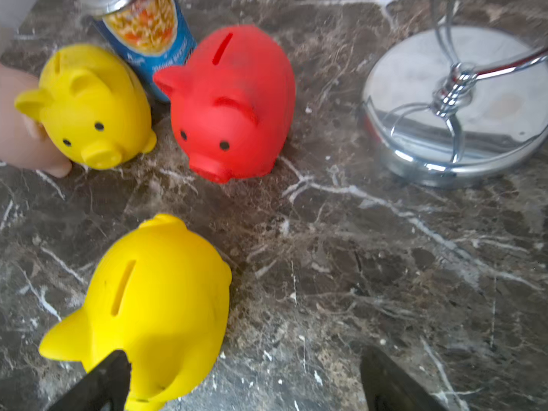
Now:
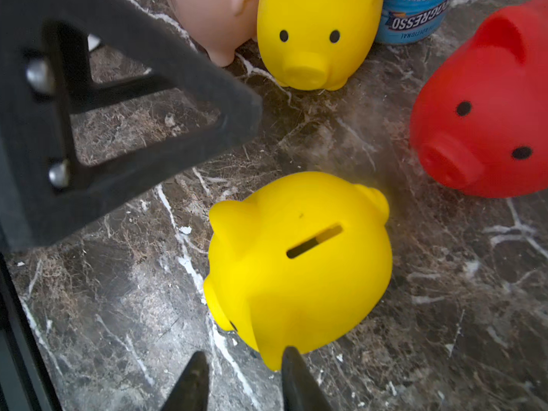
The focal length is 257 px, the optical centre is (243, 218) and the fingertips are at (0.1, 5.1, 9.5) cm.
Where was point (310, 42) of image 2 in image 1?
[86, 137]
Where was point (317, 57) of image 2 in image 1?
[100, 143]
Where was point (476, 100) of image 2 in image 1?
[184, 127]
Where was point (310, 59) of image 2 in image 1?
[96, 147]
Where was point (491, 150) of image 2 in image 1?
[212, 151]
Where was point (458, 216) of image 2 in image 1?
[263, 194]
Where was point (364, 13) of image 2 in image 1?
[110, 102]
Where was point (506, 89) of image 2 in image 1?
[190, 114]
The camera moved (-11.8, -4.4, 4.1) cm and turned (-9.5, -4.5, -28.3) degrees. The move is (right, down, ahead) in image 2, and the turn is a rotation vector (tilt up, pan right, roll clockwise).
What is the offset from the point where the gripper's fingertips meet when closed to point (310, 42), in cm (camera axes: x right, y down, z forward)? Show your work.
Match in image 1: (86, 137)
Lens distortion: small
Without the rotation = (86, 137) rotated by (9.5, 4.5, 28.3) degrees = (169, 27)
Shift in x = 169 - 310 = -141 px
Pixels from centre = 169 - 243 = -74 px
Depth = (focal length × move right - pixels from centre × move ahead) / shift = (257 × (-11.8) - (-74) × 4.1) / (-141) = (-3032.6 - (-303.4)) / (-141) = -2729.2 / (-141) = 19.4 cm
Right of the camera ≈ 5.1 cm
Down from the camera ≈ -12.4 cm
Offset = (right, down, depth) - fingertips = (5.1, -12.4, 19.4) - (0.1, 5.1, 9.5) = (5.0, -17.5, 9.9) cm
Would the fingertips close on that exact spot? no
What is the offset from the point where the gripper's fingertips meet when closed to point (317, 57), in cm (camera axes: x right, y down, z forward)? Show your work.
Match in image 1: (100, 143)
Lens distortion: small
Without the rotation = (100, 143) rotated by (9.5, 4.5, 28.3) degrees = (179, 40)
Shift in x = 179 - 317 = -138 px
Pixels from centre = 179 - 243 = -64 px
Depth = (focal length × move right - pixels from centre × move ahead) / shift = (257 × (-11.8) - (-64) × 4.1) / (-138) = (-3032.6 - (-262.4)) / (-138) = -2770.2 / (-138) = 20.1 cm
Right of the camera ≈ 5.8 cm
Down from the camera ≈ -11.7 cm
Offset = (right, down, depth) - fingertips = (5.8, -11.7, 20.1) - (0.1, 5.1, 9.5) = (5.7, -16.8, 10.6) cm
Would the fingertips close on that exact spot? no
